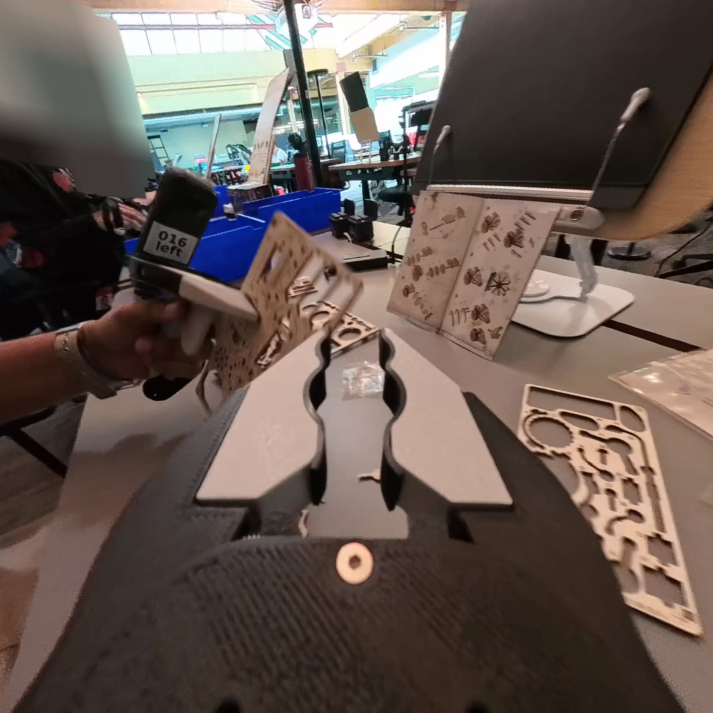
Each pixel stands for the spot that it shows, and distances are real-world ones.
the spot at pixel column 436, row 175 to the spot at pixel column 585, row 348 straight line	29 cm.
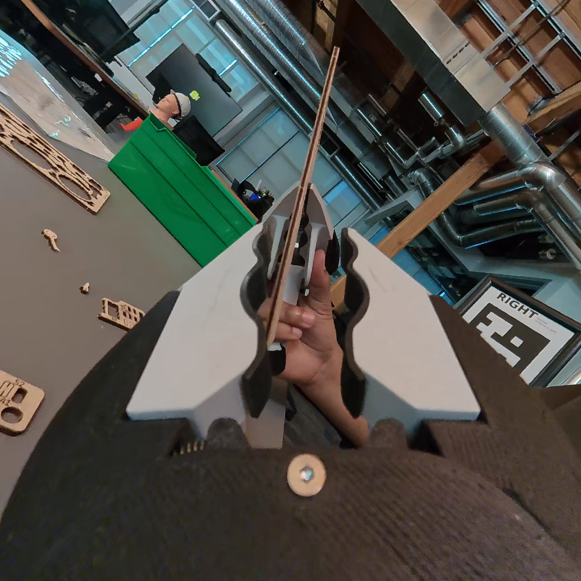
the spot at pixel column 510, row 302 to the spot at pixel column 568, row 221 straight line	212 cm.
